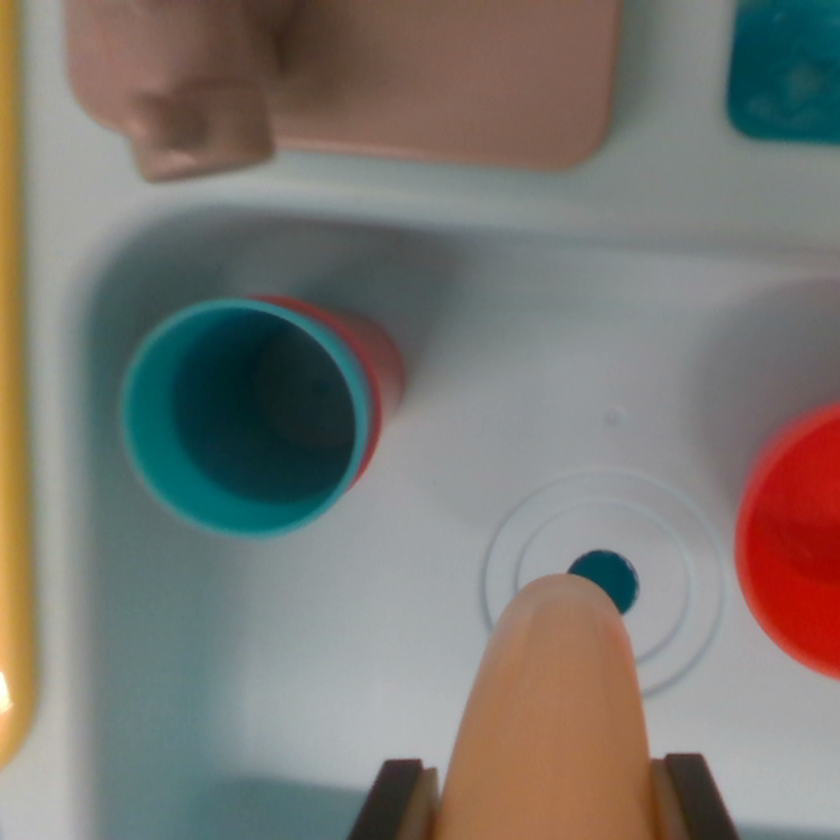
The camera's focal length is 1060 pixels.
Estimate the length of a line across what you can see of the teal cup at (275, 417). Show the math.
True span ≈ 4.2 cm
Edges: (123, 417), (373, 417)
Apparent span = 373 − 123 = 250 px
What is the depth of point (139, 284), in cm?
19.8
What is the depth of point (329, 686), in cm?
26.5
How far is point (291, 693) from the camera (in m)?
0.265
